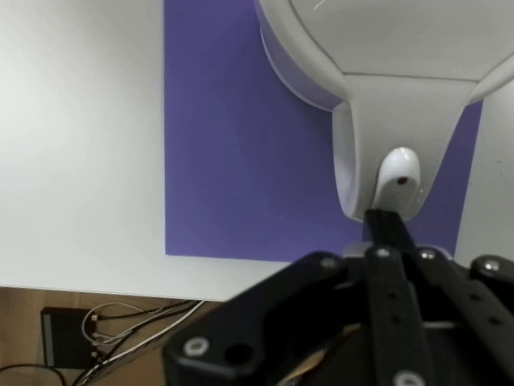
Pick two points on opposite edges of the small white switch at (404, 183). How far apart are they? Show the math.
Real span ≈ 1.8 cm
Endpoints: (377, 178), (420, 186)
Span in pixels = √((420 - 377)² + (186 - 178)²) = 44 px
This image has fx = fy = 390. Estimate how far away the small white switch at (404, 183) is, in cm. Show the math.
Distance = focal length · real span / span in pixels = 390 · 1.8 / 44 = 16.0 cm
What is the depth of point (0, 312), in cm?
112.5
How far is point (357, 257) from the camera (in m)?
0.14
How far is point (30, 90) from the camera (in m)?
0.30
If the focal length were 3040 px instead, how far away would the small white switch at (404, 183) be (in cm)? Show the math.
Distance = focal length · real span / span in pixels = 3040 · 1.8 / 44 = 124.4 cm
